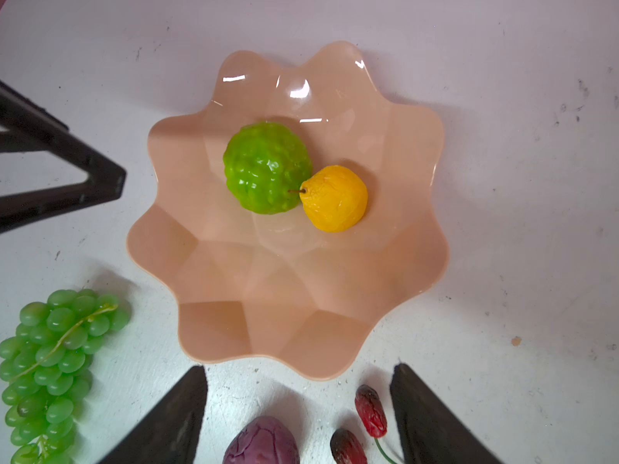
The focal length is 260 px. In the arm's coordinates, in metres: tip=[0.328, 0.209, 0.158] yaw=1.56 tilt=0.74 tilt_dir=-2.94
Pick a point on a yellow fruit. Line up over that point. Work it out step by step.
Yellow fruit: pixel (333, 194)
Where the gripper would land: (322, 342)
Gap right in the picture ≈ 0.011 m
Gap up in the picture ≈ 0.100 m
Picture right, in the arm's axes = (cos(yaw), sin(yaw)) = (cos(1.56), sin(1.56)) = (0.011, 1.000)
Picture up, in the arm's axes = (-sin(yaw), cos(yaw)) = (-1.000, 0.011)
Move = gap right × picture right + gap up × picture up = 0.011 × (0.011, 1.000) + 0.100 × (-1.000, 0.011) = (-0.100, 0.012) m
New position = tip + move = (0.328, 0.209) + (-0.100, 0.012) = (0.228, 0.221) m
Distance to move = √((-0.100)² + 0.012²) = 0.101 m
Lined up before the move (within 0.02 m)? 0.101 ≥ 0.02, so no
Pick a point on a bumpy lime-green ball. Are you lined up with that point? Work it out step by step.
Bumpy lime-green ball: pixel (266, 157)
Where the gripper would land: (322, 342)
Gap right in the picture ≈ -0.037 m
Gap up in the picture ≈ 0.126 m
Picture right, in the arm's axes = (cos(yaw), sin(yaw)) = (cos(1.56), sin(1.56)) = (0.011, 1.000)
Picture up, in the arm's axes = (-sin(yaw), cos(yaw)) = (-1.000, 0.011)
Move = gap right × picture right + gap up × picture up = -0.037 × (0.011, 1.000) + 0.126 × (-1.000, 0.011) = (-0.126, -0.036) m
New position = tip + move = (0.328, 0.209) + (-0.126, -0.036) = (0.202, 0.173) m
Distance to move = √((-0.126)² + (-0.036)²) = 0.131 m
Lined up (within 0.02 m)? 0.131 ≥ 0.02, so no
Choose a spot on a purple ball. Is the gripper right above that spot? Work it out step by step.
Purple ball: pixel (264, 443)
Where the gripper would land: (322, 342)
Gap right in the picture ≈ -0.044 m
Gap up in the picture ≈ -0.066 m
Picture right, in the arm's axes = (cos(yaw), sin(yaw)) = (cos(1.56), sin(1.56)) = (0.011, 1.000)
Picture up, in the arm's axes = (-sin(yaw), cos(yaw)) = (-1.000, 0.011)
Move = gap right × picture right + gap up × picture up = -0.044 × (0.011, 1.000) + (-0.066) × (-1.000, 0.011) = (0.066, -0.045) m
New position = tip + move = (0.328, 0.209) + (0.066, -0.045) = (0.394, 0.164) m
Distance to move = √(0.066² + (-0.045)²) = 0.080 m
Lined up (within 0.02 m)? 0.080 ≥ 0.02, so no
